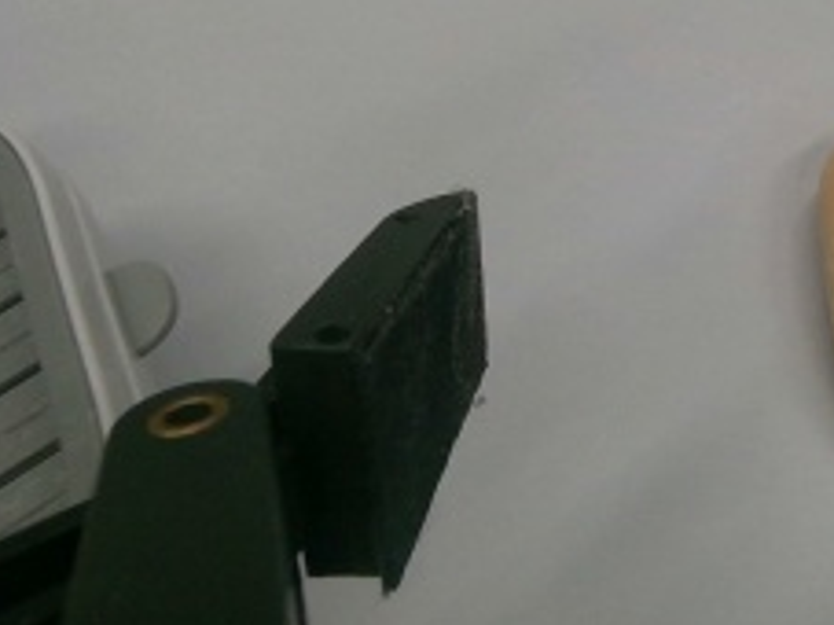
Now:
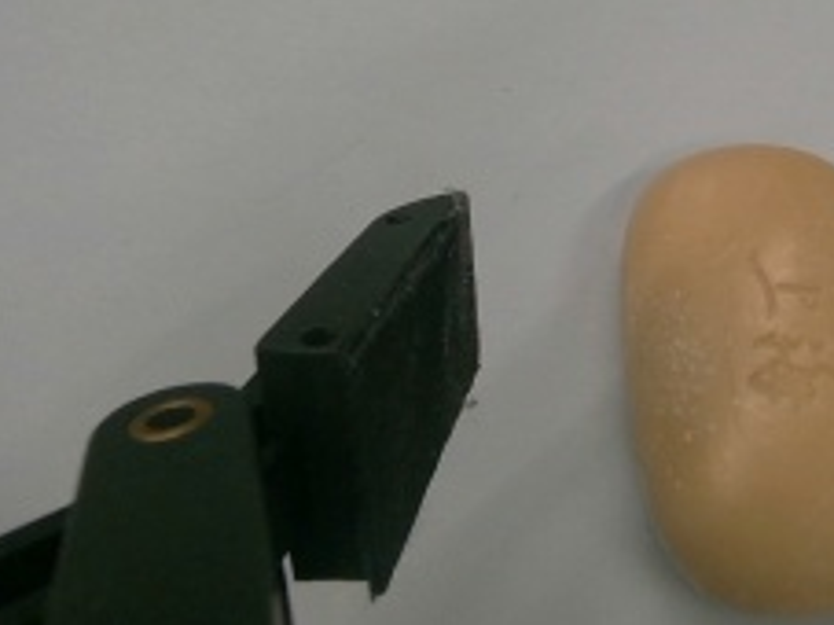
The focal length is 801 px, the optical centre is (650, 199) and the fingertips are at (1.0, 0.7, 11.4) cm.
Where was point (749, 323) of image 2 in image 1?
out of view
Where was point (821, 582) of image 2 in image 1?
out of view
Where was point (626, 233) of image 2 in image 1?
[821, 180]
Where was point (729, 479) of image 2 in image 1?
out of view
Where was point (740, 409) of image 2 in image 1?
out of view
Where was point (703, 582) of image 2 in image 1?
out of view
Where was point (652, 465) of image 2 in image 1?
out of view
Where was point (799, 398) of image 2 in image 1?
out of view
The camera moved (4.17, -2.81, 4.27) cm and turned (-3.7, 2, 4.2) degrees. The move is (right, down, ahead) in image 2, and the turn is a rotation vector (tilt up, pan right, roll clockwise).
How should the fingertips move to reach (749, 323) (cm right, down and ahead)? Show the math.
In image 1: out of view, so can't triangulate
Estimated depth ≈ 14.5 cm
Right of the camera = (x - centre x) * depth / focal length = (749 - 650) * 14.5 / 801 = 1.8 cm
Down from the camera = (y - centre y) * depth / focal length = (323 - 199) * 14.5 / 801 = 2.2 cm
Offset = (right, down, depth) - fingertips = (1.8, 2.2, 14.5) - (1.0, 0.7, 11.4) = (0.8, 1.5, 3.1) cm
Is that point where the fingertips would close? no
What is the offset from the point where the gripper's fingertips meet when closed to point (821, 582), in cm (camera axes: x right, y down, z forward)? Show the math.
In image 1: out of view, so can't triangulate
Estimated depth ≈ 13.0 cm
Right of the camera = (x - centre x) * depth / focal length = (821 - 650) * 13.0 / 801 = 2.8 cm
Down from the camera = (y - centre y) * depth / focal length = (582 - 199) * 13.0 / 801 = 6.2 cm
Offset = (right, down, depth) - fingertips = (2.8, 6.2, 13.0) - (1.0, 0.7, 11.4) = (1.8, 5.5, 1.6) cm
Is that point where the fingertips would close? no
